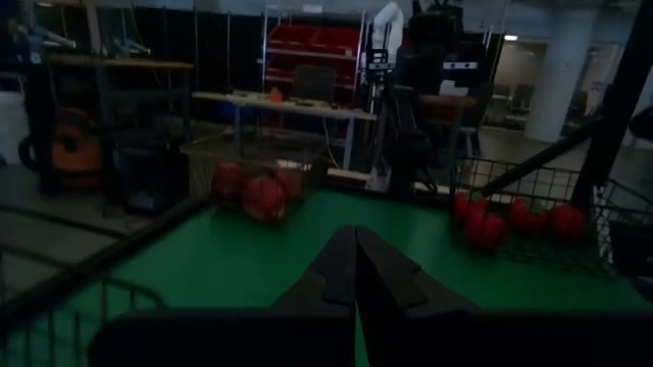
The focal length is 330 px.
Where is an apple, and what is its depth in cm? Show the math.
Location: (263, 193)
Edge pixels: (247, 182), (282, 217)
Size in the image = √((282 − 247)² + (217 − 182)²) = 49 px
Real size ≈ 8.5 cm
Depth = focal length × real size ÷ size in the image = 330 × 8.5 ÷ 49 = 57.2 cm
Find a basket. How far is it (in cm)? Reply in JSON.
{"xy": [565, 253], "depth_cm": 57.5}
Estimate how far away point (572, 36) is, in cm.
417.4
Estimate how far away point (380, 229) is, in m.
0.608
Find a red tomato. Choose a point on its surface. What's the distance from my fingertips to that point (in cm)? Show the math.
Where the fingertips would meet: at (359, 243), depth ≈ 11.0 cm
Red tomato: at (526, 217), depth ≈ 62.1 cm
Ahead = object depth − fingertip depth = 62.1 − 11.0 = 51.1 cm
Right of the fingertips ≈ 36.5 cm
Down from the fingertips ≈ 4.1 cm
Straight-line distance = √(ahead² + right² + down²) = √(51.1² + 36.5² + 4.1²) = 62.9 cm
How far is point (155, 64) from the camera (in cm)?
359.5
